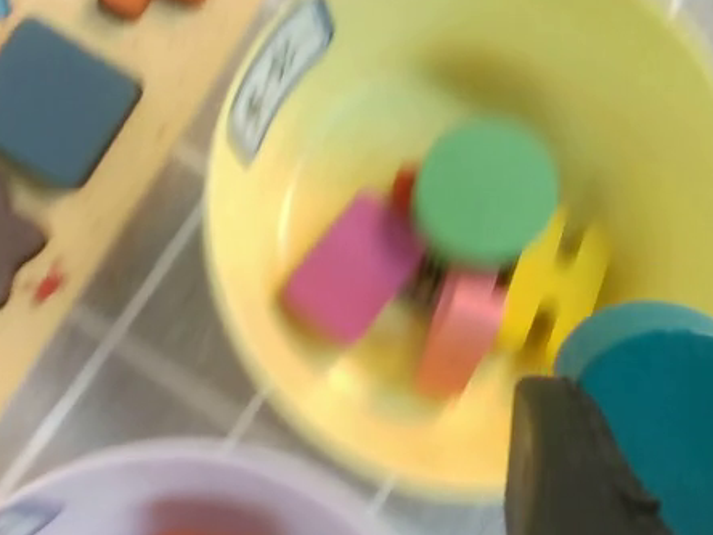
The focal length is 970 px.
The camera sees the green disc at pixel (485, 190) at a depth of 24 cm.
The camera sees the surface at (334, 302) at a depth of 24 cm.
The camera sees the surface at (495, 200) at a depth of 24 cm.
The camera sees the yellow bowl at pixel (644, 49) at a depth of 24 cm.
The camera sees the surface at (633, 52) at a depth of 24 cm.
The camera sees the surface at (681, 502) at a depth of 12 cm.
